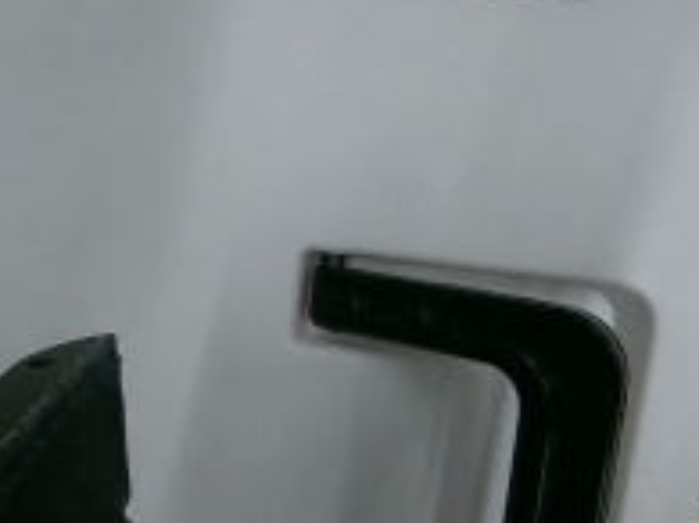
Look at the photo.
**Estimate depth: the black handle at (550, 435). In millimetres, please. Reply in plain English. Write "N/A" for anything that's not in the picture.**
111 millimetres or so.

